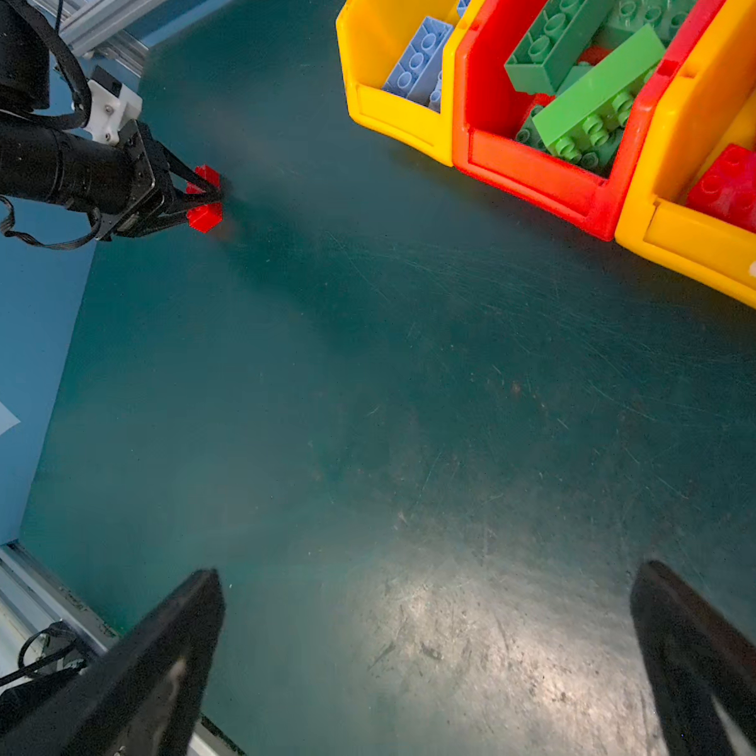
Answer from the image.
Quick one: lateral offset from the jaws to the light blue lego at x=411, y=82? Reply in plain English.
Answer:
It's 7 mm to the right.
Which is closer, the green lego at x=557, y=38 or the red lego at x=751, y=193, to the gripper fingertips? Reply in plain English.
Answer:
It's the red lego.
Along the gripper's pointing direction, how far is the fingertip plane from the light blue lego at x=411, y=82? Reply in plain English.
Answer:
321 mm or so.
For pointing straight at the light blue lego at x=411, y=82, is the needed shift up or down in the camera frame? Reply in plain English.
Answer:
Looks like up.
